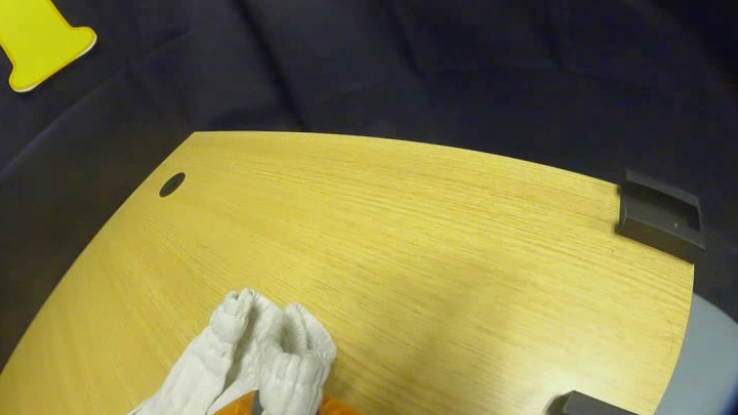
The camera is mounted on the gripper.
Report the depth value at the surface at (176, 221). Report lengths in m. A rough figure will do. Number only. 0.39
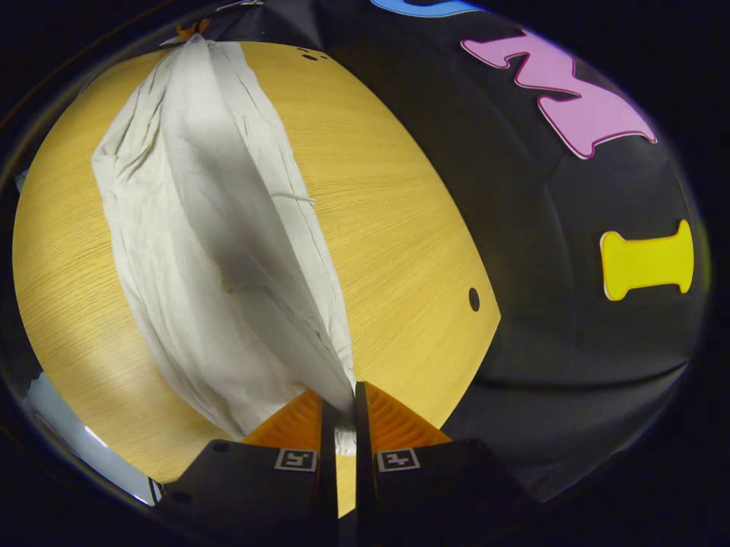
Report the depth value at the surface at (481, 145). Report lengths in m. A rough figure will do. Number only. 0.43
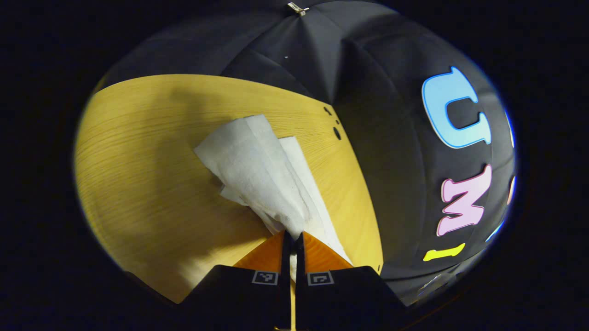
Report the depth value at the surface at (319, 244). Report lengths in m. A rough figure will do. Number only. 0.10
